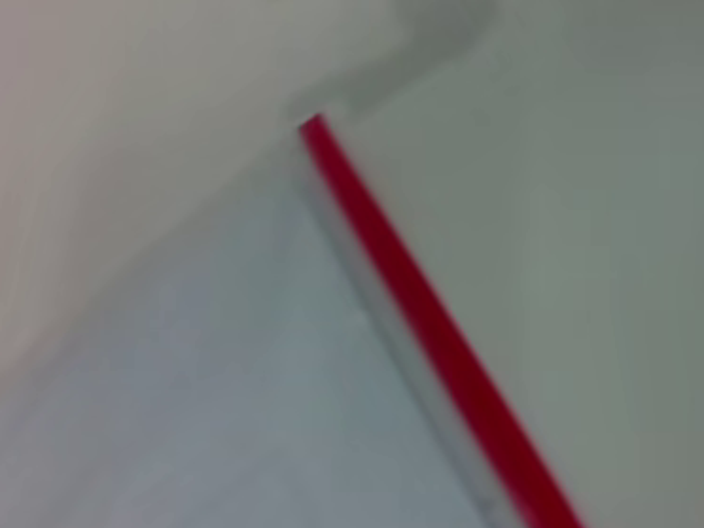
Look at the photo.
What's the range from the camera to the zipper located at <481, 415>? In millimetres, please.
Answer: Somewhere near 302 millimetres.
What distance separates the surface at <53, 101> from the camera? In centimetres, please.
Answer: The surface at <53, 101> sits about 50.7 centimetres away.
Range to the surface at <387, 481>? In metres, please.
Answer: Estimated at 0.308 metres.
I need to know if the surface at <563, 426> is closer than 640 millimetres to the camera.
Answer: Yes
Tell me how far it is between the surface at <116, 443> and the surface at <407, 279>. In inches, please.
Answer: It's about 4.5 inches.
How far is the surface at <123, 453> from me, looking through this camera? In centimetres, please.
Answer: Depth: 37.6 centimetres.
